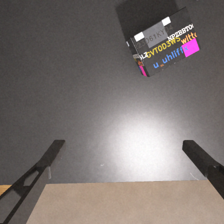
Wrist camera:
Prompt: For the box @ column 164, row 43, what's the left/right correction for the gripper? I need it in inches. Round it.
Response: 2 in right

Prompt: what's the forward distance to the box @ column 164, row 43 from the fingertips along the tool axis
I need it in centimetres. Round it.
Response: around 11 cm

